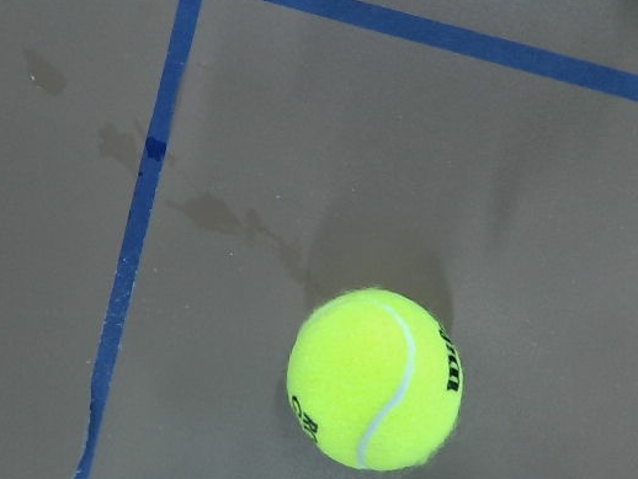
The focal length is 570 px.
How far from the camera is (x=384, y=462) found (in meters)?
0.204

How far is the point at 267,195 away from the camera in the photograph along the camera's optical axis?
25.6 cm

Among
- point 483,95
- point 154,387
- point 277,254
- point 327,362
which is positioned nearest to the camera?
point 327,362

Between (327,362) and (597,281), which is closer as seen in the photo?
(327,362)

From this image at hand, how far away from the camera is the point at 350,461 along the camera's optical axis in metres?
0.209

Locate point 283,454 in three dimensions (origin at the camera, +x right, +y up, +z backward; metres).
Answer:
(-0.017, -0.104, -0.279)

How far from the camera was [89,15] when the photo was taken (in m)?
0.250

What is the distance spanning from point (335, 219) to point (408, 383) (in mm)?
84

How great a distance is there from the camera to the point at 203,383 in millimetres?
277

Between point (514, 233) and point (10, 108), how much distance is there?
236 millimetres

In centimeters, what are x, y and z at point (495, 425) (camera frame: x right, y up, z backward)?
(8.1, -8.5, -26.4)

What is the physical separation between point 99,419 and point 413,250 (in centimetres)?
17.7

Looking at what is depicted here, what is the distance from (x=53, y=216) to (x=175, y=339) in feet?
0.270

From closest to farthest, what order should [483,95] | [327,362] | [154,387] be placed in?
[327,362] < [483,95] < [154,387]

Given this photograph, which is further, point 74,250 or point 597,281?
point 74,250

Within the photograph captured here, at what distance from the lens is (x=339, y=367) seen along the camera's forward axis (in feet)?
0.666

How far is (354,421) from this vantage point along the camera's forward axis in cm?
19.8

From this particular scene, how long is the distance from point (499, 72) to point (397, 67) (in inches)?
1.67

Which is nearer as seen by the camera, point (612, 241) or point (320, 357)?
point (320, 357)

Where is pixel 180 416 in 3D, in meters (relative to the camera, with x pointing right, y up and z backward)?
(-0.068, -0.087, -0.282)

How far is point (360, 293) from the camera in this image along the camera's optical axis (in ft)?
0.745

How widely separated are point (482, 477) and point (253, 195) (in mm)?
169

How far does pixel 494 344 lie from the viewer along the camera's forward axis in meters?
0.257
